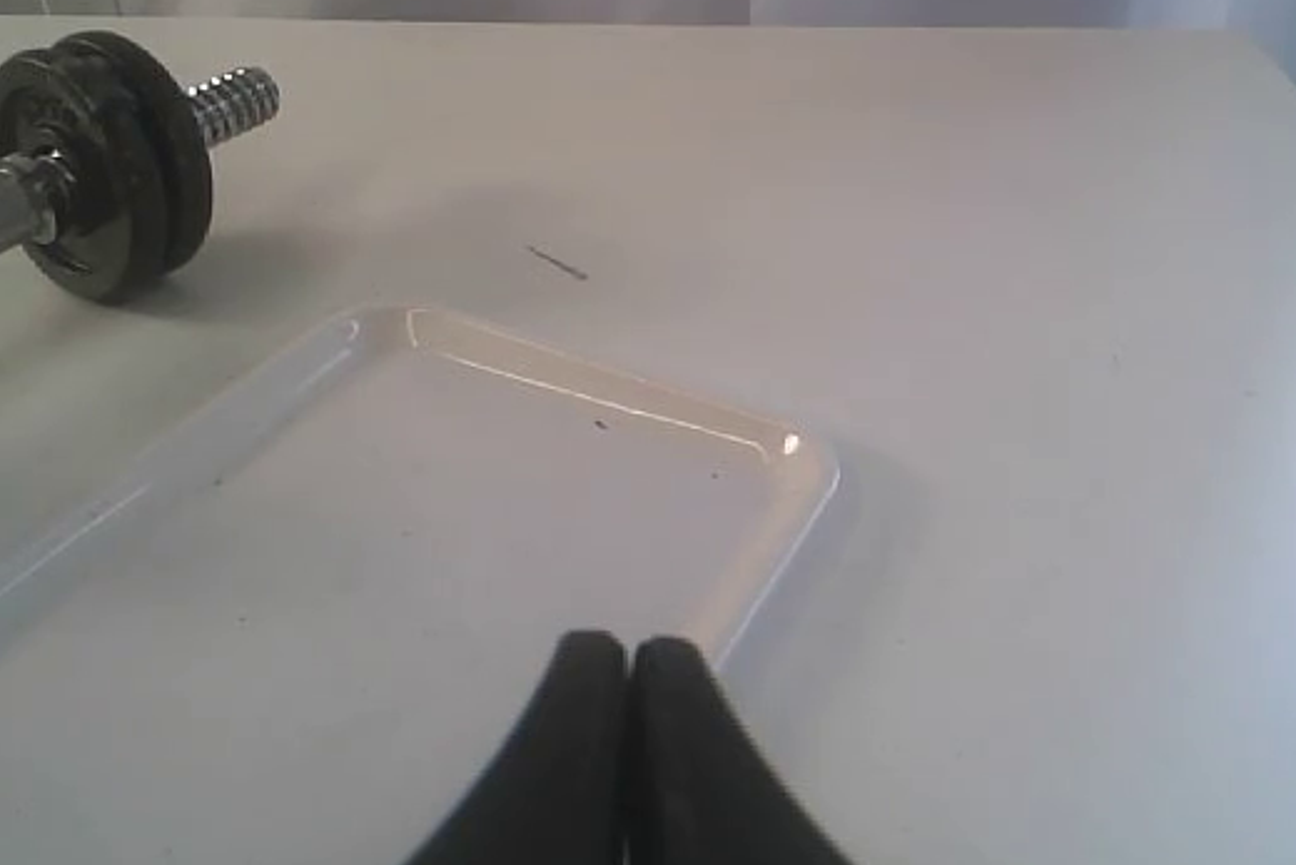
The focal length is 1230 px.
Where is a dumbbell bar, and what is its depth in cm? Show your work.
Pixel: (95, 140)
Opposite edges: (38, 50), (64, 288)
Apparent span = √((64 − 38)² + (288 − 50)²) = 239 px
Actual span ≈ 9.7 cm
Depth = focal length × actual span / apparent span = 1230 × 9.7 / 239 = 49.9 cm
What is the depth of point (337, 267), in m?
0.519
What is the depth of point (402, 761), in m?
0.307
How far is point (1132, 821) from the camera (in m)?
0.285
